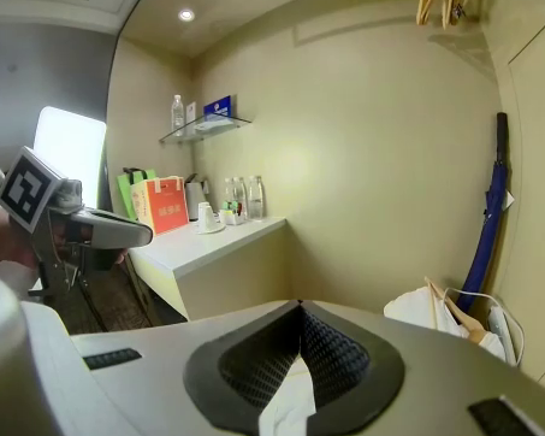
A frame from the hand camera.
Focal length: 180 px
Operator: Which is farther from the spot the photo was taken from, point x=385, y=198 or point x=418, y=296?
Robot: Point x=385, y=198
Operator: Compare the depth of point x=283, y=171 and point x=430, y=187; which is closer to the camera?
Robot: Point x=430, y=187
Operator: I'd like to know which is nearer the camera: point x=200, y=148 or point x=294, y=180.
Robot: Point x=294, y=180
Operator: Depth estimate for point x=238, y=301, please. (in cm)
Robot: 67 centimeters
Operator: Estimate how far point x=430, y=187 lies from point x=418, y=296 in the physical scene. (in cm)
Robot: 38 centimeters
